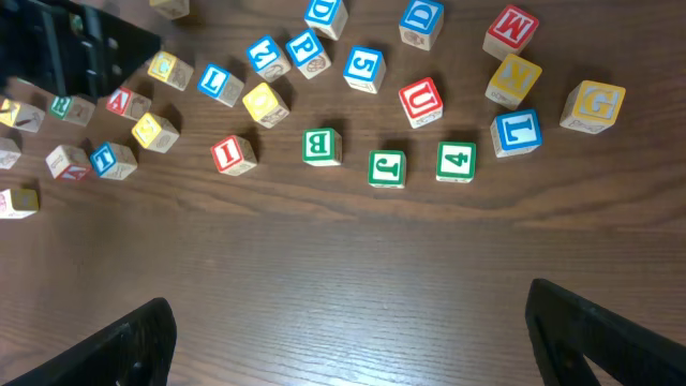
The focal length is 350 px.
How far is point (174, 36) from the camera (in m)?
0.42
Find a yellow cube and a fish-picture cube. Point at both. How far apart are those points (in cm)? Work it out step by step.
Yellow cube: at (518, 73), depth ≈ 28.2 cm
Fish-picture cube: at (516, 129), depth ≈ 27.9 cm
Gap across the image ≈ 4.6 cm
Depth gap = 28.2 - 27.9 = 0.3 cm
Straight-line distance = √(gap across the image² + depth gap²) = √(4.6² + 0.3²) = 4.6 cm
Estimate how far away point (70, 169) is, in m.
0.41
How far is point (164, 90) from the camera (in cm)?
41.3
